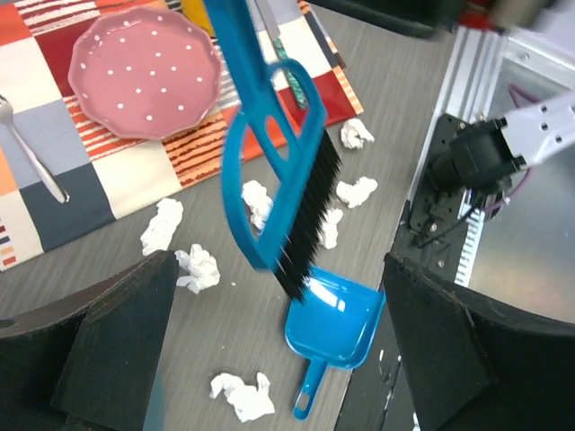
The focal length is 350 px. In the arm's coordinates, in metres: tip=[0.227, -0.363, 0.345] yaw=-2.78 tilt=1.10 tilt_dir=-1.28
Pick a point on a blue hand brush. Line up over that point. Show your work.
Blue hand brush: at (284, 247)
Going straight down, the gripper lands at: (280, 260)
Offset right in the picture: about 0.001 m
Offset up in the picture: about 0.005 m
Picture right, in the arm's axes = (cos(yaw), sin(yaw)) = (cos(-2.78), sin(-2.78)) = (-0.935, -0.354)
Picture up, in the arm's axes = (-sin(yaw), cos(yaw)) = (0.354, -0.935)
Move = offset right * picture right + offset up * picture up = 0.001 * (-0.935, -0.354) + 0.005 * (0.354, -0.935) = (0.001, -0.005) m
New position = tip + move = (0.227, -0.363) + (0.001, -0.005) = (0.228, -0.368) m
Length of the move = sqrt(0.001^2 + (-0.005)^2) = 0.005 m
Lined up to begin with (within 0.02 m)? 0.005 < 0.02, so yes
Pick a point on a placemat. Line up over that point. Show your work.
Placemat: at (112, 177)
Going straight down, the gripper lands at: (280, 260)
Offset right in the picture: about -0.181 m
Offset up in the picture: about 0.136 m
Picture right, in the arm's axes = (cos(yaw), sin(yaw)) = (cos(-2.78), sin(-2.78)) = (-0.935, -0.354)
Picture up, in the arm's axes = (-sin(yaw), cos(yaw)) = (0.354, -0.935)
Move = offset right * picture right + offset up * picture up = -0.181 * (-0.935, -0.354) + 0.136 * (0.354, -0.935) = (0.217, -0.063) m
New position = tip + move = (0.227, -0.363) + (0.217, -0.063) = (0.444, -0.426) m
Length of the move = sqrt(0.217^2 + (-0.063)^2) = 0.226 m
Lined up to begin with (within 0.02 m)? 0.226 >= 0.02, so no
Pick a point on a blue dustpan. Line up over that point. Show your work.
Blue dustpan: at (330, 328)
Going straight down, the gripper lands at: (280, 260)
Offset right in the picture: about 0.110 m
Offset up in the picture: about -0.058 m
Picture right, in the arm's axes = (cos(yaw), sin(yaw)) = (cos(-2.78), sin(-2.78)) = (-0.935, -0.354)
Picture up, in the arm's axes = (-sin(yaw), cos(yaw)) = (0.354, -0.935)
Move = offset right * picture right + offset up * picture up = 0.110 * (-0.935, -0.354) + (-0.058) * (0.354, -0.935) = (-0.123, 0.015) m
New position = tip + move = (0.227, -0.363) + (-0.123, 0.015) = (0.104, -0.348) m
Length of the move = sqrt((-0.123)^2 + 0.015^2) = 0.124 m
Lined up to begin with (within 0.02 m)? 0.124 >= 0.02, so no
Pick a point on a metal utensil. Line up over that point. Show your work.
Metal utensil: at (60, 195)
Going straight down, the gripper lands at: (280, 260)
Offset right in the picture: about -0.240 m
Offset up in the picture: about 0.108 m
Picture right, in the arm's axes = (cos(yaw), sin(yaw)) = (cos(-2.78), sin(-2.78)) = (-0.935, -0.354)
Picture up, in the arm's axes = (-sin(yaw), cos(yaw)) = (0.354, -0.935)
Move = offset right * picture right + offset up * picture up = -0.240 * (-0.935, -0.354) + 0.108 * (0.354, -0.935) = (0.263, -0.016) m
New position = tip + move = (0.227, -0.363) + (0.263, -0.016) = (0.490, -0.379) m
Length of the move = sqrt(0.263^2 + (-0.016)^2) = 0.263 m
Lined up to begin with (within 0.02 m)? 0.263 >= 0.02, so no
